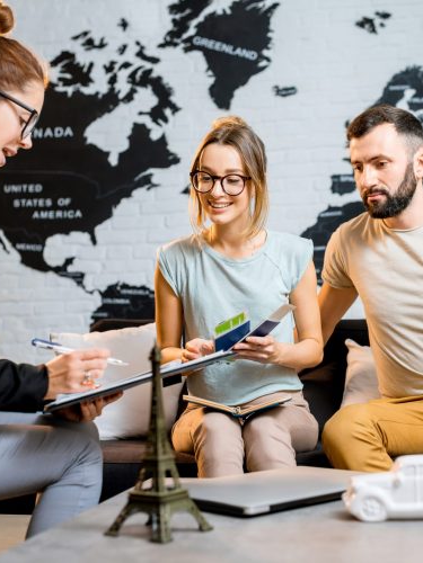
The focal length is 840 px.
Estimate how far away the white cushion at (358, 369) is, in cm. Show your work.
Endpoints: (349, 339), (344, 406)
Real size ≈ 23.2 cm
Size in the image = sqrt((349 - 344)^2 + (406 - 339)^2) = 67 px
Distance from the camera = focal length * real size / size in the image = 840 * 23.2 / 67 = 290.9 cm
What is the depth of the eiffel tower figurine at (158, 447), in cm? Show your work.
Endpoints: (156, 346), (108, 536)
Real size ≈ 26.9 cm
Size in the image = sqrt((156 - 108)^2 + (536 - 346)^2) = 196 px
Distance from the camera = focal length * real size / size in the image = 840 * 26.9 / 196 = 115.3 cm
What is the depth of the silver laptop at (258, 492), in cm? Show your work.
Endpoints: (187, 491), (355, 474)
Real size ≈ 27.4 cm
Size in the image = sqrt((355 - 187)^2 + (491 - 474)^2) = 169 px
Distance from the camera = focal length * real size / size in the image = 840 * 27.4 / 169 = 136.2 cm
